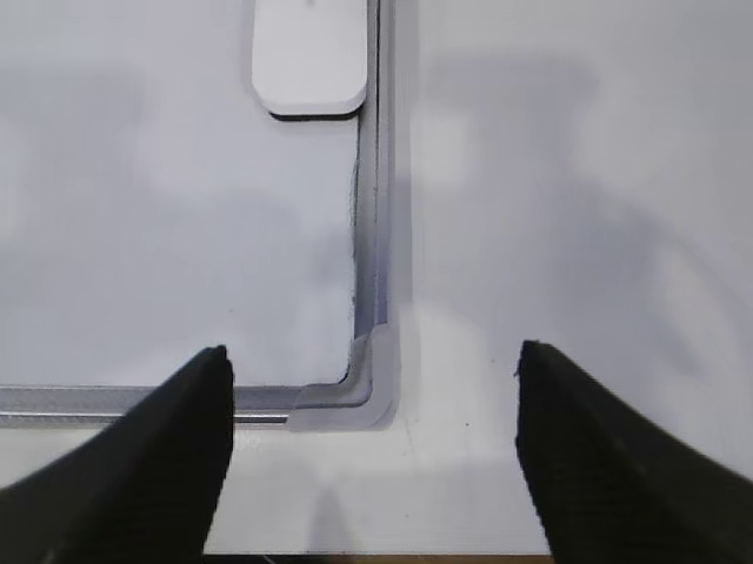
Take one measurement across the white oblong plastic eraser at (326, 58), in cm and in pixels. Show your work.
Physical size ≈ 6.2 cm
Endpoints: (251, 58), (367, 58)
Apparent size = 367 - 251 = 116 px
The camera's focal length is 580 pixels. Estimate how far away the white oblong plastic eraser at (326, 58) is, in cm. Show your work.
Depth = focal length * physical size / apparent size = 580 * 6.2 / 116 = 31.0 cm
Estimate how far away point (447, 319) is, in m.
0.299
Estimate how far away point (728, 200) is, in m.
0.323
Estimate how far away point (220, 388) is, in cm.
11.0
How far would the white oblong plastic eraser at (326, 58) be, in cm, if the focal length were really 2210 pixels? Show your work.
Depth = focal length * physical size / apparent size = 2210 * 6.2 / 116 = 118.1 cm
